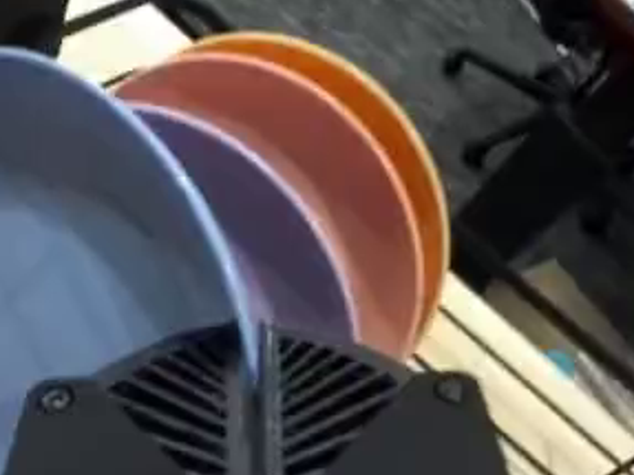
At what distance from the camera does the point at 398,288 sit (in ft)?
1.070

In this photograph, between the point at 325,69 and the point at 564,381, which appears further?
the point at 564,381

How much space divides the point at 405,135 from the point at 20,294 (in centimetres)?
16.8

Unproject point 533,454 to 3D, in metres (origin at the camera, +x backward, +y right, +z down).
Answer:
(-0.490, 0.128, 0.130)

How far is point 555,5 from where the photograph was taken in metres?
2.257

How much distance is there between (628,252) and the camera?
239.7 centimetres

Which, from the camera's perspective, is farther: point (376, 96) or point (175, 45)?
point (175, 45)

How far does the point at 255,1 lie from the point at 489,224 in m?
1.050

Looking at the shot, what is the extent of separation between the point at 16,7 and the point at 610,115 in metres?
1.295

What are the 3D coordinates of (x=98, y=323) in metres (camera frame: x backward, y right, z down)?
(-0.220, -0.061, 0.024)

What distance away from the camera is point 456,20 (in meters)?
2.792

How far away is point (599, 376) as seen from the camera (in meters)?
1.825

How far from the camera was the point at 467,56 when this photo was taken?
8.220 feet

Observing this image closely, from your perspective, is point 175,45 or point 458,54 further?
point 458,54

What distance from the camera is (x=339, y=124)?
313 millimetres

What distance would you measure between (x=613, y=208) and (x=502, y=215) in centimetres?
98.2

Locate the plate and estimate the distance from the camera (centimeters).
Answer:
(20, 261), 22.4 centimeters

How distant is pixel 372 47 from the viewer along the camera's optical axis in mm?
2451
